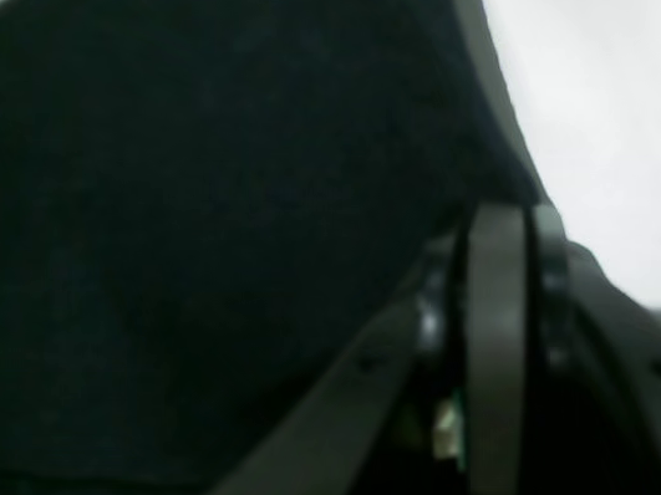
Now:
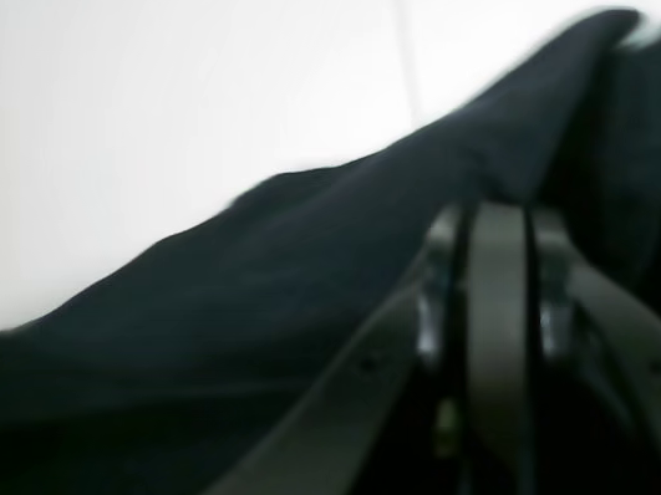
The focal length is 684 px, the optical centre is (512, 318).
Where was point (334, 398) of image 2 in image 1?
on the gripper
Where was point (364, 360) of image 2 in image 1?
on the gripper
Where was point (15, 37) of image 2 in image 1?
out of view
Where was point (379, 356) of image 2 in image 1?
on the gripper
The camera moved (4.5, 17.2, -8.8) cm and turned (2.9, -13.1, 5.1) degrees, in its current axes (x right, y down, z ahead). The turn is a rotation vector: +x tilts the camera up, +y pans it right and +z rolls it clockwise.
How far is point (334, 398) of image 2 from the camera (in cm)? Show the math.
Match in image 1: it moves with the camera, so can't triangulate
Estimated depth ≈ 8.0 cm
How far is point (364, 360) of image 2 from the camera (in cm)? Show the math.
Match in image 1: it moves with the camera, so can't triangulate
Estimated depth ≈ 8.7 cm
